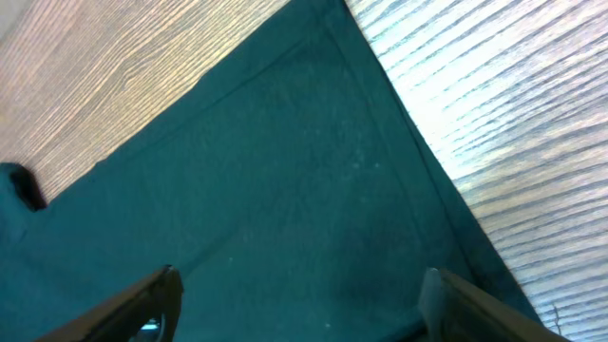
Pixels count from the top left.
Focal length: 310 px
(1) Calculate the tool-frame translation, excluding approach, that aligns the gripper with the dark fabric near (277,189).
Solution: 0.02m to the left, 0.04m down.
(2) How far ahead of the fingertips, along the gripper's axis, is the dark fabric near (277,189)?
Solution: ~0.14m.
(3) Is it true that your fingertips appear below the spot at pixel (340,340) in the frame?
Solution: No.
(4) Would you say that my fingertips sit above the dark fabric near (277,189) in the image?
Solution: No.
